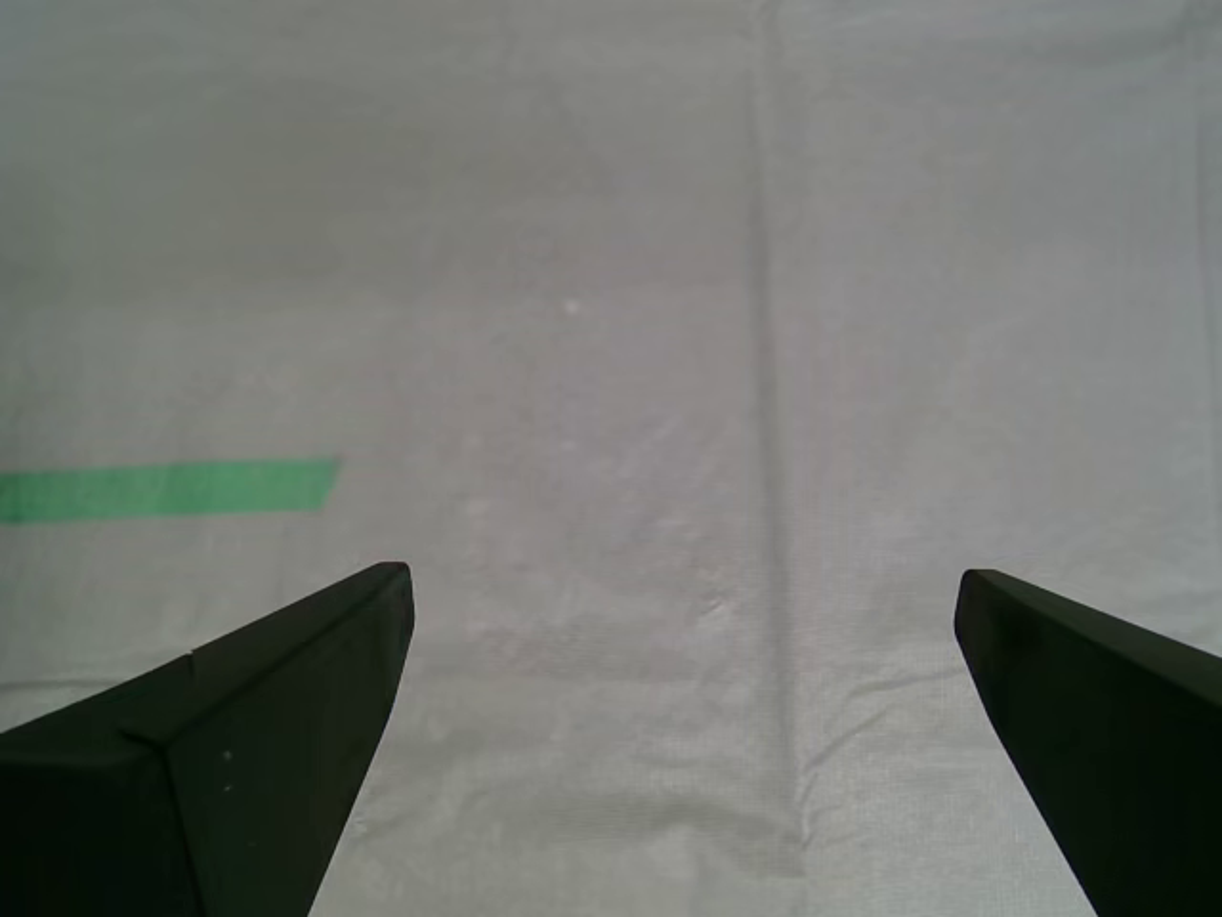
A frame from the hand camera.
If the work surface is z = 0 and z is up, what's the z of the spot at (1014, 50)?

0.000 meters

